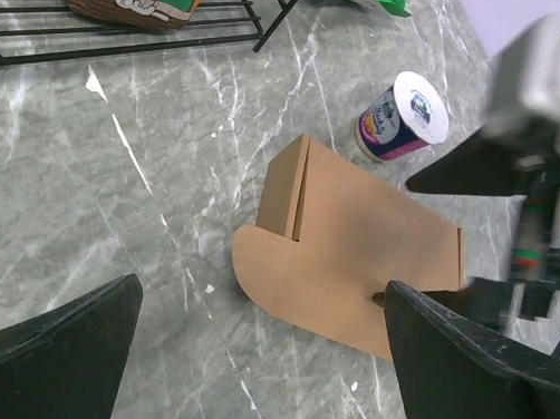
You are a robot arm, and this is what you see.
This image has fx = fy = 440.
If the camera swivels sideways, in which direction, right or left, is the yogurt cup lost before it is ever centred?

left

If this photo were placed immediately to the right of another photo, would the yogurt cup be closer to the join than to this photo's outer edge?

no

